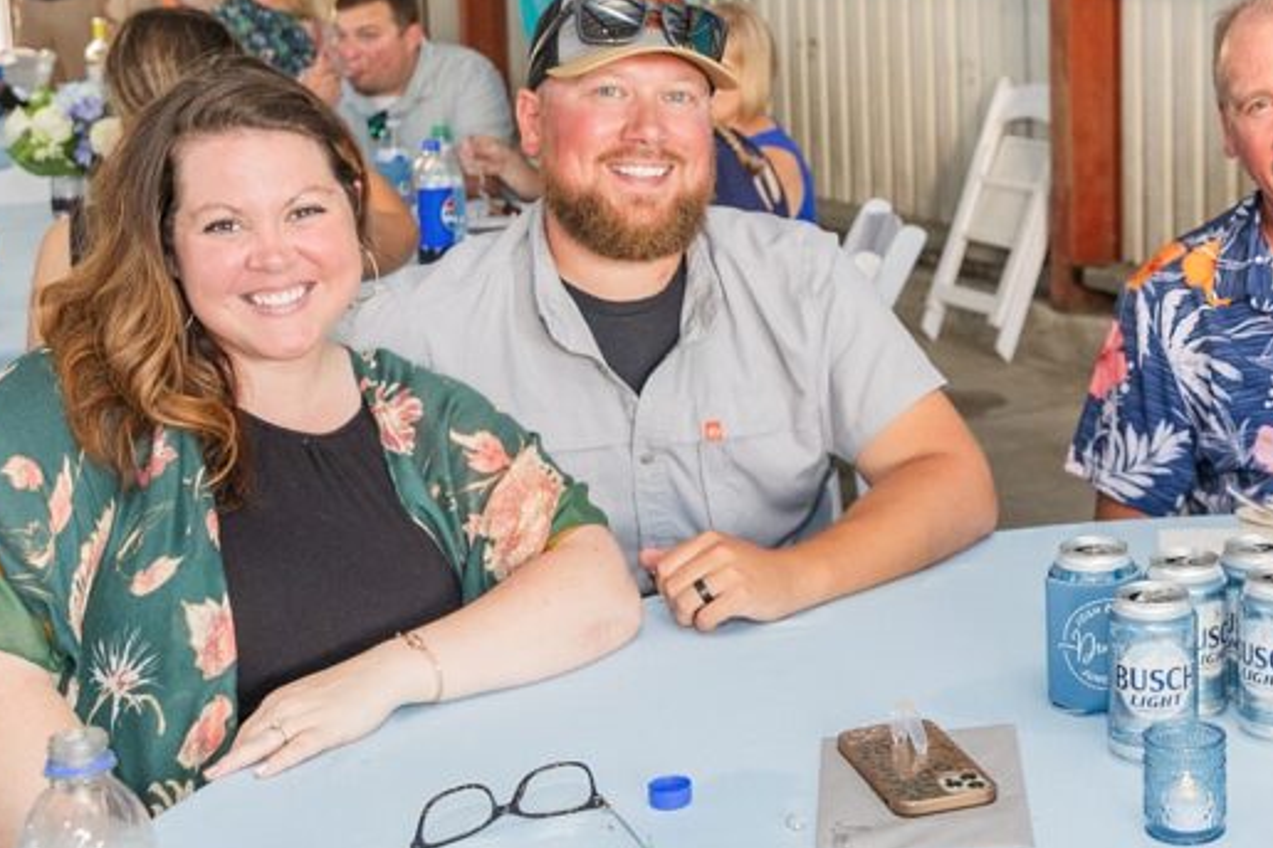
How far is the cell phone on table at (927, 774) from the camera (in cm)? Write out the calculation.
Endpoints: (835, 740), (997, 800)
Actual span ~ 13.3 cm
Span in the image = sqrt((997 - 835)**2 + (800 - 740)**2) = 173 px
Focal length ~ 2120 px
Distance = focal length * actual span / span in the image = 2120 * 13.3 / 173 = 163.0 cm
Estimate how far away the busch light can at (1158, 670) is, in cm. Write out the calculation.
Endpoints: (1141, 578), (1137, 763)
Actual span ~ 14.6 cm
Span in the image = sqrt((1141 - 1137)**2 + (763 - 578)**2) = 185 px
Distance = focal length * actual span / span in the image = 2120 * 14.6 / 185 = 167.3 cm
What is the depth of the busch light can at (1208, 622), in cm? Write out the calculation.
Endpoints: (1162, 551), (1225, 714)
Actual span ~ 14.7 cm
Span in the image = sqrt((1225 - 1162)**2 + (714 - 551)**2) = 175 px
Distance = focal length * actual span / span in the image = 2120 * 14.7 / 175 = 178.1 cm
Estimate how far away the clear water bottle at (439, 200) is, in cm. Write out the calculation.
Endpoints: (435, 137), (443, 257)
Actual span ~ 25.3 cm
Span in the image = sqrt((443 - 435)**2 + (257 - 137)**2) = 120 px
Distance = focal length * actual span / span in the image = 2120 * 25.3 / 120 = 447.0 cm
